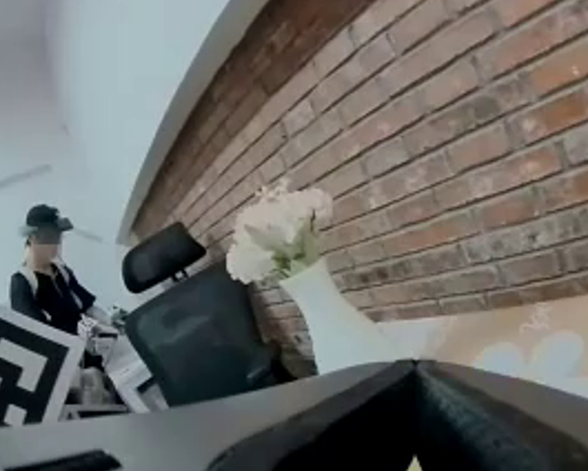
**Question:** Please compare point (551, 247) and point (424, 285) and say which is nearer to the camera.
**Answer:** point (551, 247)

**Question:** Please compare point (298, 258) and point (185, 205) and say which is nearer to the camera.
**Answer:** point (298, 258)

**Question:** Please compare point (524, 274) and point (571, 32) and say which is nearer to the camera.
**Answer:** point (571, 32)

